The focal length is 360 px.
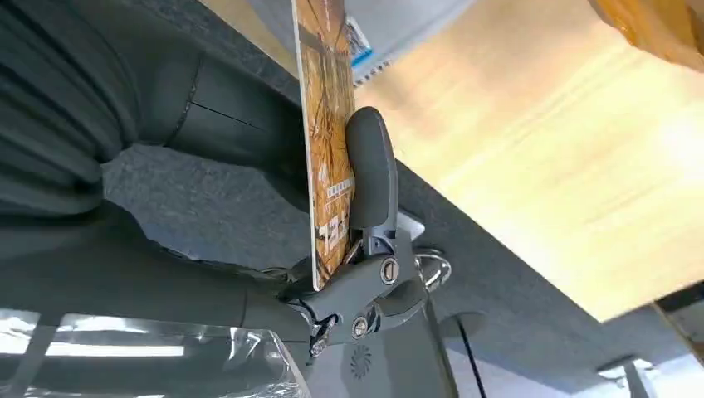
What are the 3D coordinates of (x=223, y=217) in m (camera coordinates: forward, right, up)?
(1.307, -0.468, -0.059)

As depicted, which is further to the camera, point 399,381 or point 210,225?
point 210,225

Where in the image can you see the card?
[328,141]

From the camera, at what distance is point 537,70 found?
8.32 inches

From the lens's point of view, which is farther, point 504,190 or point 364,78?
point 504,190

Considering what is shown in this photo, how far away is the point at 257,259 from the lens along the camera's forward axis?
150.5cm

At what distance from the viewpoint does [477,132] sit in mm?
237

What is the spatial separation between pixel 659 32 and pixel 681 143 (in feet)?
0.583

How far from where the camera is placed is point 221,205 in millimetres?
1265

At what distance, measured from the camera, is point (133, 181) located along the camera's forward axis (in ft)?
3.748

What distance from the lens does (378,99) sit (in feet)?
0.698

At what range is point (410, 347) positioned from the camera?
102.7 centimetres

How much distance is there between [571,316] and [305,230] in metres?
1.856

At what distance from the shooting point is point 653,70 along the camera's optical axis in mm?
219

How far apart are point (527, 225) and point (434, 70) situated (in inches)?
6.91

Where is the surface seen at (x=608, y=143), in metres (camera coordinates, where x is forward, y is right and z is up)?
(0.255, 0.184, 0.042)

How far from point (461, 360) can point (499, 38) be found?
2709 mm
